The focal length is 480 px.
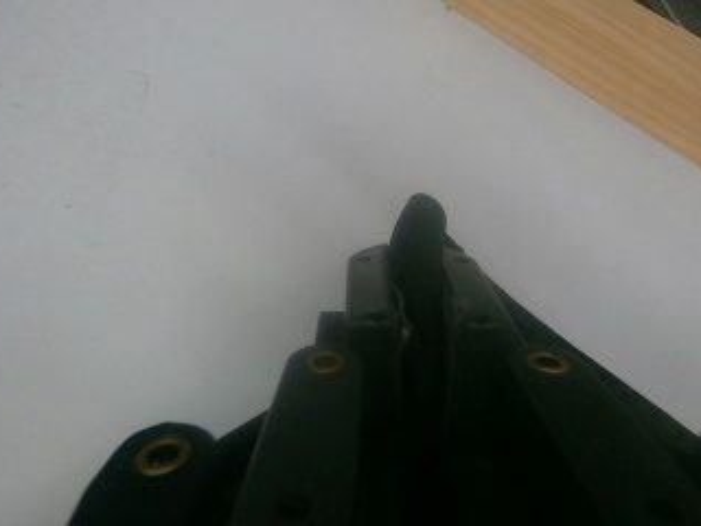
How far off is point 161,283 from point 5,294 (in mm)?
46

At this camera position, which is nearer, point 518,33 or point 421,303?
point 421,303

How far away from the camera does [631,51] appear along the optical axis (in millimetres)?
220

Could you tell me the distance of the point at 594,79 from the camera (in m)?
0.213

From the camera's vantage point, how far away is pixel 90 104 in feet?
0.578

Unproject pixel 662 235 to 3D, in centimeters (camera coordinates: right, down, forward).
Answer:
(10.6, -0.9, 15.8)

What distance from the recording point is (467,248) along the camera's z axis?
0.154 meters

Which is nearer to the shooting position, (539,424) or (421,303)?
(539,424)

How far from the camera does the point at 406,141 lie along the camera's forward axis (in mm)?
172

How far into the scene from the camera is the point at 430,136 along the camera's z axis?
0.568 ft

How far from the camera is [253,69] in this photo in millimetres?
185

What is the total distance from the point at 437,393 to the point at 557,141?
0.128m

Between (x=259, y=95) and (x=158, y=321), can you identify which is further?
(x=259, y=95)

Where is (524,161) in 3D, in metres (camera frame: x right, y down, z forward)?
(0.063, -0.037, 0.169)

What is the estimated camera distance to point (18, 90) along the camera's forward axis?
0.178 meters

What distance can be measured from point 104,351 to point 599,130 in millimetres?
184

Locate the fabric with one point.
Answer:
[419, 233]

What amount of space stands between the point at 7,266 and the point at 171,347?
6.0 centimetres
